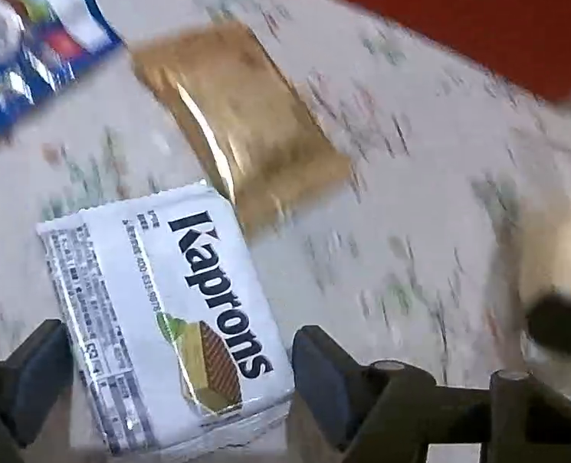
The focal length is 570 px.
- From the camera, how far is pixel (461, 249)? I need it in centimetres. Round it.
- roughly 22 centimetres
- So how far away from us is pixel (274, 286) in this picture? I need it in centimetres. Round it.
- roughly 19 centimetres
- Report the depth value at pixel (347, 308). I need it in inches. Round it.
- roughly 8 inches
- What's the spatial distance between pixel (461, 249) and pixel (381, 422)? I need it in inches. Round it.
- roughly 6 inches
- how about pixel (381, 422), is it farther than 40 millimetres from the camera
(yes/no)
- yes
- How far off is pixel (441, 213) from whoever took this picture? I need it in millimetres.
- roughly 226 millimetres
